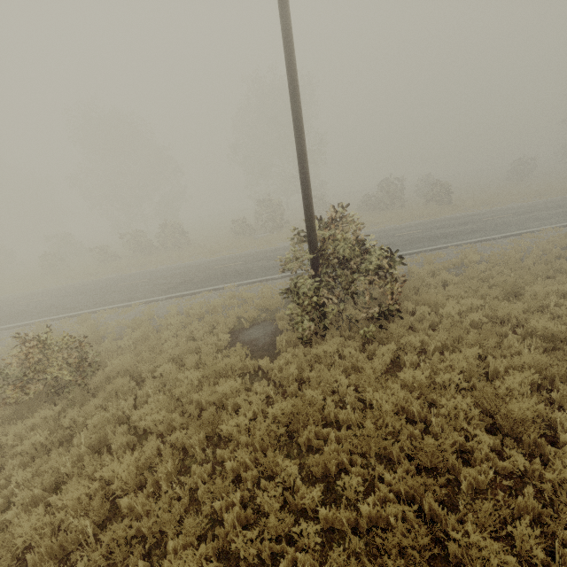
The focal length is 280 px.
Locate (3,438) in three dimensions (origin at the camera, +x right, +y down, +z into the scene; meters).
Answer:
(-5.89, 3.26, 5.98)

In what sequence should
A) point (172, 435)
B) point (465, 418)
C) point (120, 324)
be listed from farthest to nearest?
point (120, 324) > point (172, 435) > point (465, 418)

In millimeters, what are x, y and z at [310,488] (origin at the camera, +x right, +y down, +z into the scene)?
(406, 3083, 4262)

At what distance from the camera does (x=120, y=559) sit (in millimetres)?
3910

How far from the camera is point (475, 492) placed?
416 centimetres

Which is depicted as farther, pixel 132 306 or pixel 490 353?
pixel 132 306

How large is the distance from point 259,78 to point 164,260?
27894 millimetres

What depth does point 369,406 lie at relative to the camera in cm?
553

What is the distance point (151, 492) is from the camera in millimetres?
4758

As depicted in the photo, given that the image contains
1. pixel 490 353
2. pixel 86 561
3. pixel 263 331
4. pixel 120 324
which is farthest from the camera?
pixel 120 324

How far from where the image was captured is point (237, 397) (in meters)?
6.37

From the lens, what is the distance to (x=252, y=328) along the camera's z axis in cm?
1025

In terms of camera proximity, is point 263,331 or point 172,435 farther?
point 263,331

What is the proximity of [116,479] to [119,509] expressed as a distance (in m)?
0.57

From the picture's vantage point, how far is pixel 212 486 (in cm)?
459

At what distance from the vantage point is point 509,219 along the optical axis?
685 inches

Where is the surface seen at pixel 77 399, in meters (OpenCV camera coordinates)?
(-5.23, 2.93, 7.20)

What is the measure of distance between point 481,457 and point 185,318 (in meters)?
10.1

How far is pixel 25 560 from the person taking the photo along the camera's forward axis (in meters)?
4.24

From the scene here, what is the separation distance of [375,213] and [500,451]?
25.8 meters

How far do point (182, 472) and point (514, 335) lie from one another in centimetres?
809

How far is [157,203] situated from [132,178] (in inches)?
276

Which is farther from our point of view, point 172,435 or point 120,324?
point 120,324
